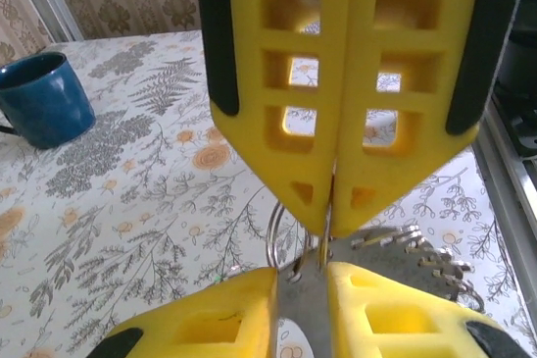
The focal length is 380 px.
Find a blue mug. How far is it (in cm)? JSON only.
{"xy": [35, 89], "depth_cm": 40.2}
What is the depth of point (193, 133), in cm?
43.2
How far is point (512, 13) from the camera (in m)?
0.058
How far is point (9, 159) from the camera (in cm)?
44.6
